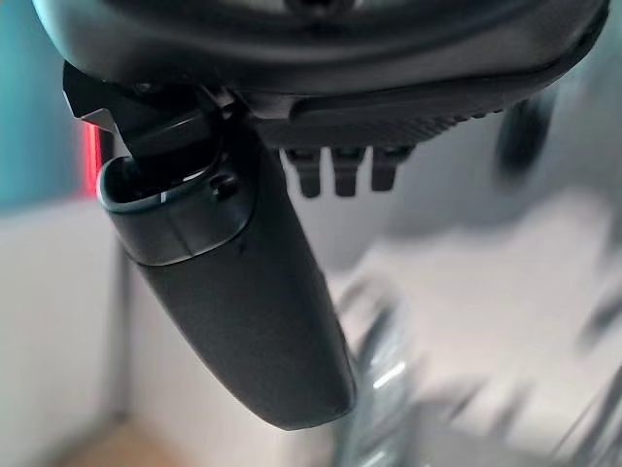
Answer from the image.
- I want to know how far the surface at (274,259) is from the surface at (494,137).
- Roughly 59.0cm
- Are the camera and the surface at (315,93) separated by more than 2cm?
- Yes
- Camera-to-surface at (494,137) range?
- Roughly 51.7cm
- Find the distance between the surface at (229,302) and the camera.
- Roughly 6.6cm
